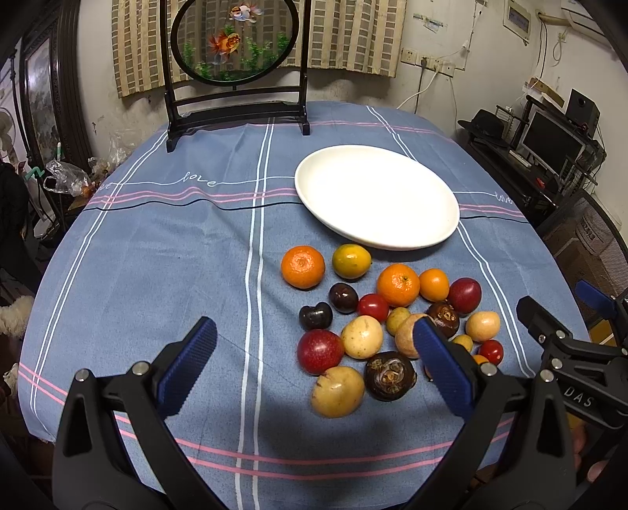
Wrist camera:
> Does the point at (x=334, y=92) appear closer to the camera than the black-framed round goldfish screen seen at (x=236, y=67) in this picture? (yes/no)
no
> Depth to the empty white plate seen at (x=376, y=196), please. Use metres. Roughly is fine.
0.36
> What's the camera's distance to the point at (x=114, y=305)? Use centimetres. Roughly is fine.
21
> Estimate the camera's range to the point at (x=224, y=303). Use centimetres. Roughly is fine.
24
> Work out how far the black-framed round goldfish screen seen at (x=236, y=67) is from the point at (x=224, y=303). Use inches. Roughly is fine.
21
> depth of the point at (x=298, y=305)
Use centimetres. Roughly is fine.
24
